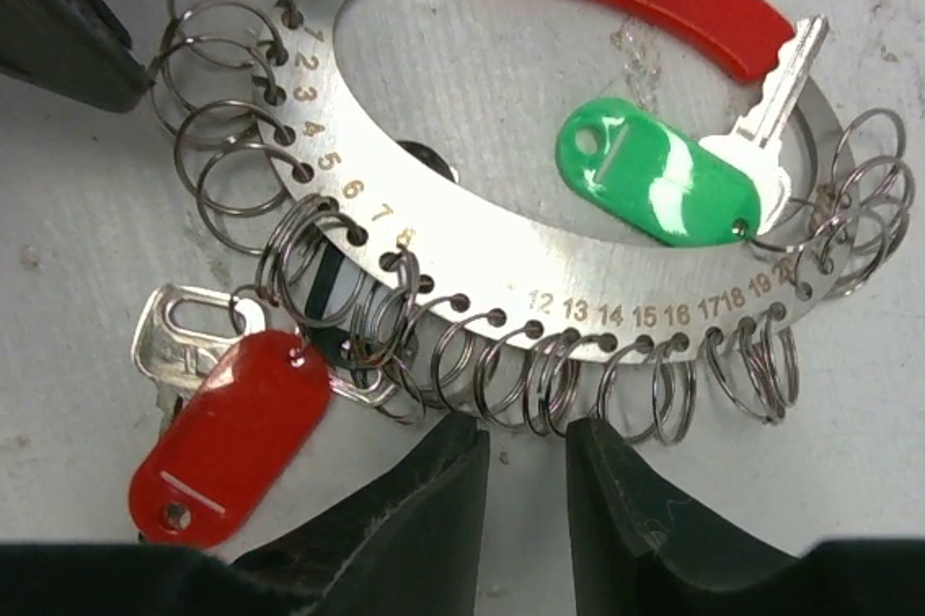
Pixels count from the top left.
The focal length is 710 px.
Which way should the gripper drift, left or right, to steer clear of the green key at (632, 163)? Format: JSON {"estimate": "left"}
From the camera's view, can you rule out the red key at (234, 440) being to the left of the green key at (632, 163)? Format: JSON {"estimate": "no"}
